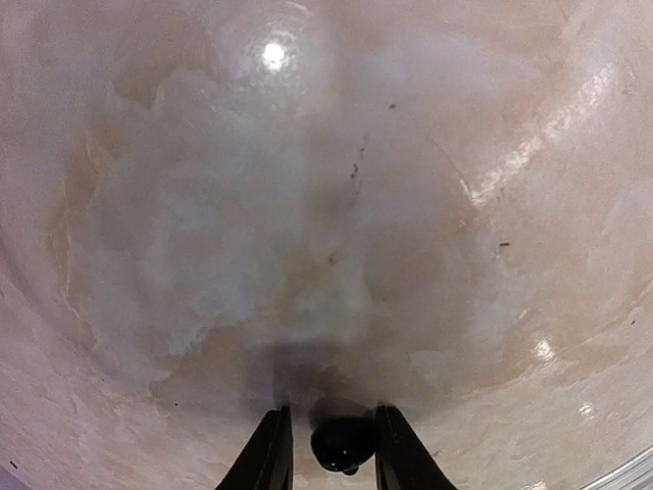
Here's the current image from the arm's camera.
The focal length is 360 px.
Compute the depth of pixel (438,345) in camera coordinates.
7.9 cm

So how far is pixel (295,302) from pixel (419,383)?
3.9 cm

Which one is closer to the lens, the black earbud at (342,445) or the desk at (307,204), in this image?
the desk

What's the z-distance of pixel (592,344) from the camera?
7.7 cm

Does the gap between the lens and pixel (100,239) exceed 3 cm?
yes

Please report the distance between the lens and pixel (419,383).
8.6 cm

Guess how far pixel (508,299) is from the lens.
7.2 cm

